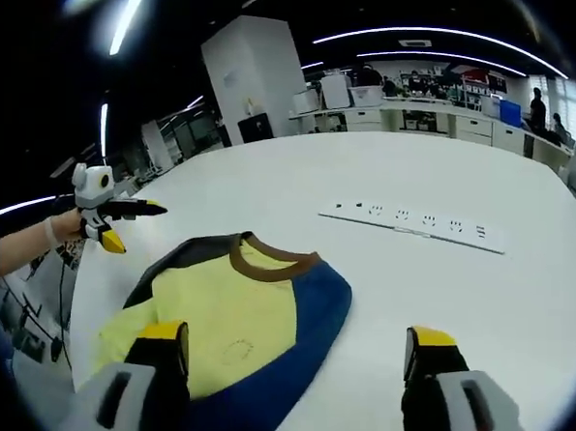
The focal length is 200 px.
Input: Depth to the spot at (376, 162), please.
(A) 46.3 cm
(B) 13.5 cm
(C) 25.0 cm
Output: (A)
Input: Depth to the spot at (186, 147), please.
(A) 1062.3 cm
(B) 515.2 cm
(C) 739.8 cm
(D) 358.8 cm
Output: (B)
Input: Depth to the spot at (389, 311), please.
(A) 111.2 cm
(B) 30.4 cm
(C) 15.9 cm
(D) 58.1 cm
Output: (C)
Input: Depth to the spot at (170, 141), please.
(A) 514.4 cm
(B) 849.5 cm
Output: (A)
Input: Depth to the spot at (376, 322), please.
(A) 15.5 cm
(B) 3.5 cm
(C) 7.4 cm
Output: (A)
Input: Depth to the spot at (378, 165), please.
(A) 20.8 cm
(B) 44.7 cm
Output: (B)
